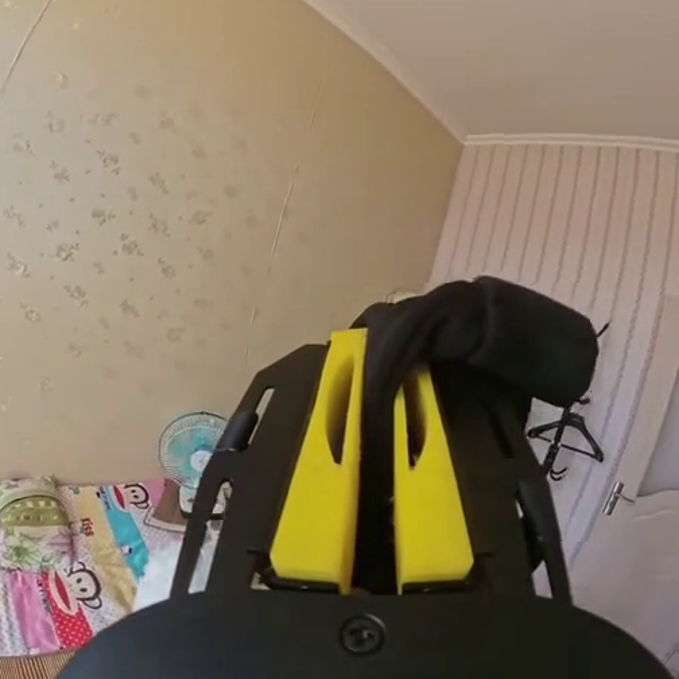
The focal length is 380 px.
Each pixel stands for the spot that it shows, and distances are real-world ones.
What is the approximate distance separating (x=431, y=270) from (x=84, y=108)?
8.008 ft

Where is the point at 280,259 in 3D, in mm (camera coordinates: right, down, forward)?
(-308, -414, 1949)

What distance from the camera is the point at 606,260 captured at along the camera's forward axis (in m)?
1.989

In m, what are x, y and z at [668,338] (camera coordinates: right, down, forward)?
(1.930, -0.004, 1.710)

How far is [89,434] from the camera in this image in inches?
57.91

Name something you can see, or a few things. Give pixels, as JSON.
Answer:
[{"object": "pants", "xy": [489, 340]}]

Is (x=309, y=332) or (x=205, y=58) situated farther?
(x=309, y=332)

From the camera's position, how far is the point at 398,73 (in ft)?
6.872

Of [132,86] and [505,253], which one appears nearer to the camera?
[132,86]

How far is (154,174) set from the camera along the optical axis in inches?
55.44

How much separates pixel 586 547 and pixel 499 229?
2250mm

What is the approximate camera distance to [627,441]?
179.7 cm

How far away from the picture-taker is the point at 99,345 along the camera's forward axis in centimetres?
143.6

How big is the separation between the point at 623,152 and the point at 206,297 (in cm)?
276.5

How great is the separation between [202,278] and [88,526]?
118.7cm

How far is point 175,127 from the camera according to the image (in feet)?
4.596

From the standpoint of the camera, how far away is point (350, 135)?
2.021 metres

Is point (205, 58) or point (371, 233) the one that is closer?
point (205, 58)
